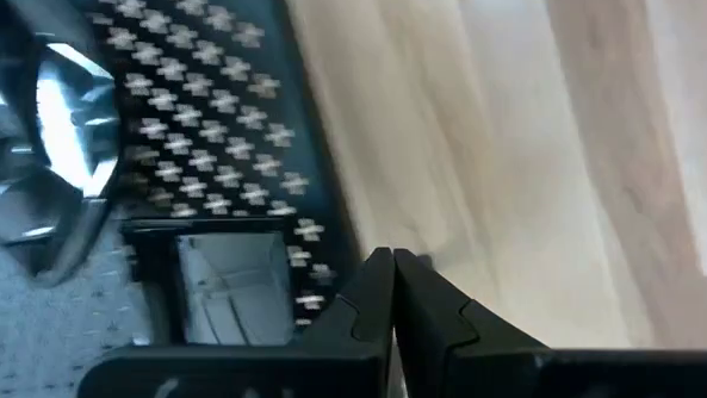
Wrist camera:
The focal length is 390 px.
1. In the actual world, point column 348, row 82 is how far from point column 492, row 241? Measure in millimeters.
Roughly 139mm in a straight line.
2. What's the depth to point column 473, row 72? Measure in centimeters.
About 22.8cm.
